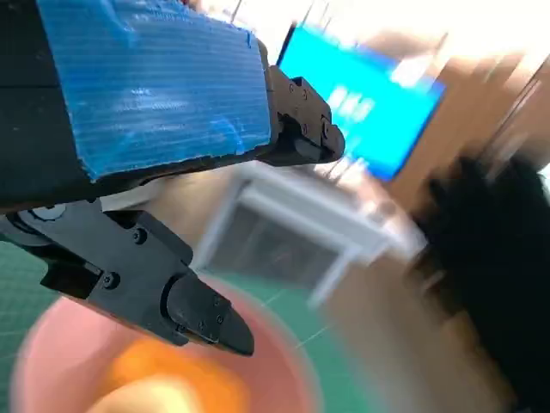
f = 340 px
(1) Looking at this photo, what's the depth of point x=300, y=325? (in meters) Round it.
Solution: 0.48 meters
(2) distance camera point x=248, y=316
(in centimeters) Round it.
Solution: 31 centimeters
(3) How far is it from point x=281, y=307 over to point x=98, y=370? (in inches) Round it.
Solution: 12 inches
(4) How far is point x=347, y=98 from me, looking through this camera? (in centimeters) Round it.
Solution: 115 centimeters
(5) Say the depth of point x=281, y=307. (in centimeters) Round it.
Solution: 50 centimeters
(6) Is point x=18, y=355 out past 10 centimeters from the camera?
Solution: yes
